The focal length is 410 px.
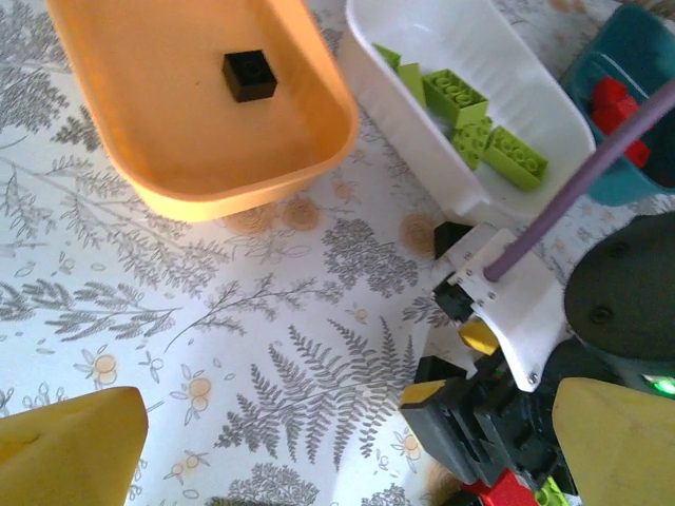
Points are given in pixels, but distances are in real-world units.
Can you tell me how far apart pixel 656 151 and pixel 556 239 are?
0.684 ft

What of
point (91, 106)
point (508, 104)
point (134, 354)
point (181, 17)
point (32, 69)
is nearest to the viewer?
point (91, 106)

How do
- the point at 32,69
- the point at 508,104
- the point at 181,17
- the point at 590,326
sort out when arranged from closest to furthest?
the point at 590,326 → the point at 32,69 → the point at 181,17 → the point at 508,104

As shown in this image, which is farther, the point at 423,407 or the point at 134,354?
the point at 134,354

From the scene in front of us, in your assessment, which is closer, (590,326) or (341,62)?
(590,326)

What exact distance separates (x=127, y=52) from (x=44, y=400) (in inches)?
9.81

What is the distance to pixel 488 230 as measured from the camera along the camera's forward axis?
227 millimetres

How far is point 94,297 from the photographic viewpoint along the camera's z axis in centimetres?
25.7

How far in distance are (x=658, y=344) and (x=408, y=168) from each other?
0.913ft

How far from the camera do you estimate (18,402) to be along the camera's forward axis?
22.9cm

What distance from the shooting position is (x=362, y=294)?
0.32 metres

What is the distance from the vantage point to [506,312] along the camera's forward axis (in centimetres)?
20.6

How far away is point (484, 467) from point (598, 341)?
0.13 m

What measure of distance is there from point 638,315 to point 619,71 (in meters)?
0.56

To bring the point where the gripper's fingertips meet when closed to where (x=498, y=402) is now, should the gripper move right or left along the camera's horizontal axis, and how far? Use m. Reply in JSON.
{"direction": "right", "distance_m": 0.077}

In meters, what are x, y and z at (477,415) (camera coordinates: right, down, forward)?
(0.067, 0.080, 0.203)

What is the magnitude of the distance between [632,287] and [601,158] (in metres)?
0.09

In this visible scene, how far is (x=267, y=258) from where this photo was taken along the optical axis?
0.30 metres

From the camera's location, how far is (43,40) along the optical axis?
0.964ft

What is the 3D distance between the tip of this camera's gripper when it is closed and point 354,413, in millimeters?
213

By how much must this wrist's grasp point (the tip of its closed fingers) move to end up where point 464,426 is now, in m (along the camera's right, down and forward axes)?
(0.063, 0.056, 0.120)

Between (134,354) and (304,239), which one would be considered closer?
(134,354)

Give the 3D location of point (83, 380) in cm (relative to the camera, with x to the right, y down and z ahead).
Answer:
(-15.3, 7.5, 24.2)

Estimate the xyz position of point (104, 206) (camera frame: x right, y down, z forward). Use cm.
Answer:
(-15.9, -3.2, 27.5)

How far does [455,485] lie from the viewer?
0.986 ft

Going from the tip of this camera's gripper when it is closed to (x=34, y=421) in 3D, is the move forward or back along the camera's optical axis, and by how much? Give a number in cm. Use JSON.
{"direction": "back", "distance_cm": 1.9}

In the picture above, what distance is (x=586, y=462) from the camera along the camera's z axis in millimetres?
82
